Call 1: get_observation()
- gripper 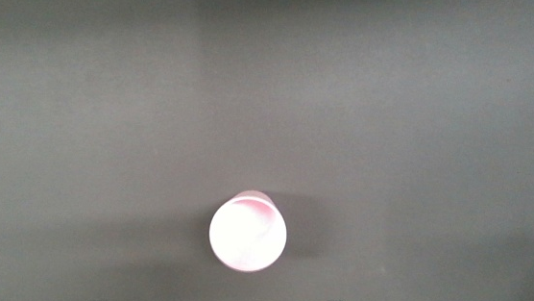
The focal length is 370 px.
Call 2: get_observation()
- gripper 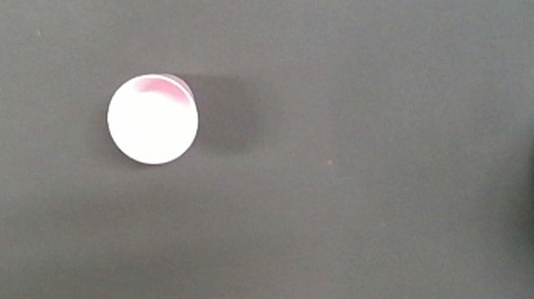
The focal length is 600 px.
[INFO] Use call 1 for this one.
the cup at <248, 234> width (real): 7.6 centimetres
